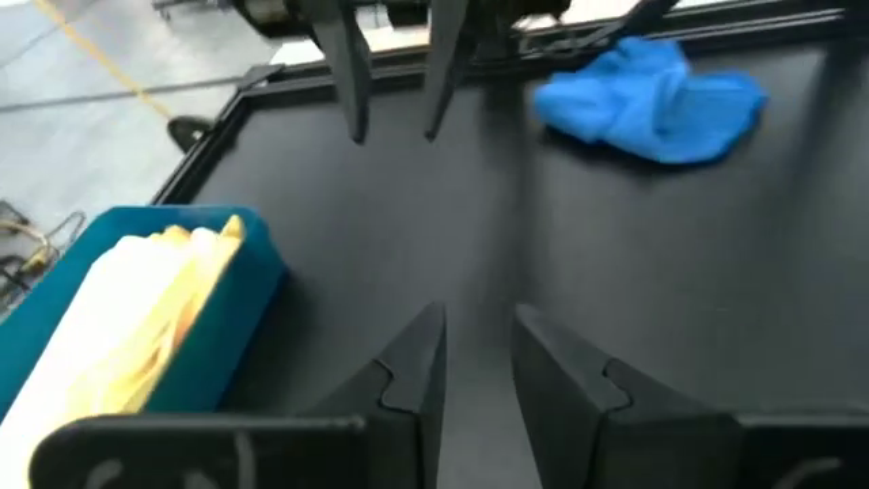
**How far does the hand need to go straight ahead to be even with the cloth seen at [671, 114]? Tell me briefly.**
The cloth seen at [671, 114] is 0.306 meters ahead.

**lateral delta fingertips to the cloth seen at [671, 114]
Tell me briefly.**
0.195 meters to the right, roughly.

**Before grasping, in my camera's picture, do I need to go up or down to point straight at the cloth seen at [671, 114]? Tell me briefly.**
Move the hand up.

